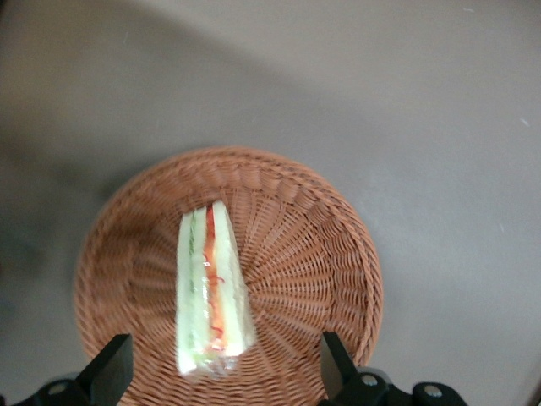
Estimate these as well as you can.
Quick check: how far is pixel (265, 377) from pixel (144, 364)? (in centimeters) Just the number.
12.3
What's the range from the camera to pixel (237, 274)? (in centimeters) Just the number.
30.2
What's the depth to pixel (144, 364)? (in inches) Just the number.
12.8
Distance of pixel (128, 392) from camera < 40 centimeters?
Yes
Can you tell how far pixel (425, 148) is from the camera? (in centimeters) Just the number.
36.2
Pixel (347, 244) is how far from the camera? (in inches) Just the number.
12.9
